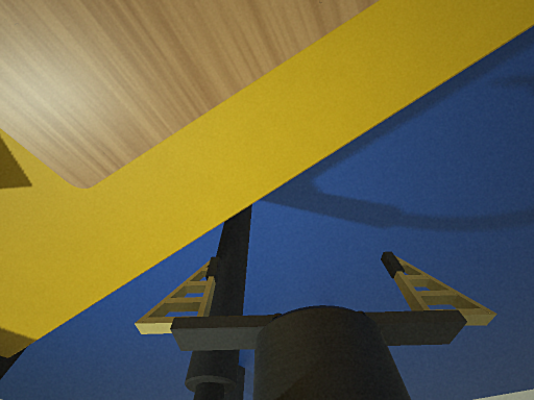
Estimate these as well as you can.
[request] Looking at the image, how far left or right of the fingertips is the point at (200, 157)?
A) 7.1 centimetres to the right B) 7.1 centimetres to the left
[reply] B
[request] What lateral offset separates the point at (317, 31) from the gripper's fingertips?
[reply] 0.6 centimetres to the right
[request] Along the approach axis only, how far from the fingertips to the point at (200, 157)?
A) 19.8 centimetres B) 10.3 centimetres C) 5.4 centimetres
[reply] C
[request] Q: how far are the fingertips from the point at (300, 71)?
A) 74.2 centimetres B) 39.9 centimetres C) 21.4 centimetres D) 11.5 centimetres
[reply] D
